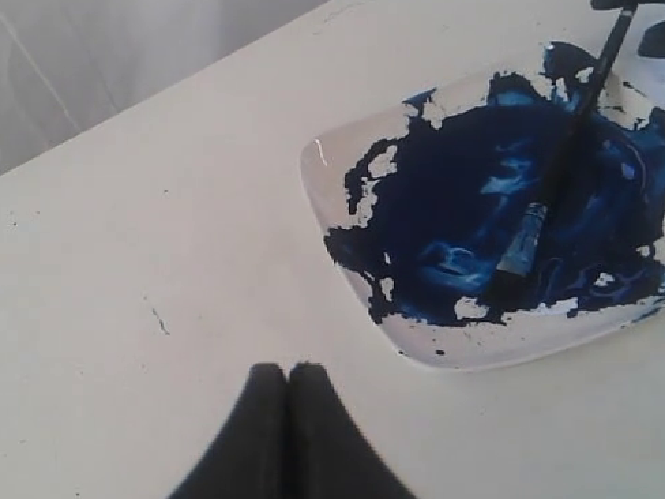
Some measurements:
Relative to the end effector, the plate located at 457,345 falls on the right.
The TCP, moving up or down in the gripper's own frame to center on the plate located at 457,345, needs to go 0.12m down.
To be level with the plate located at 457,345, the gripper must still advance 0.24m.
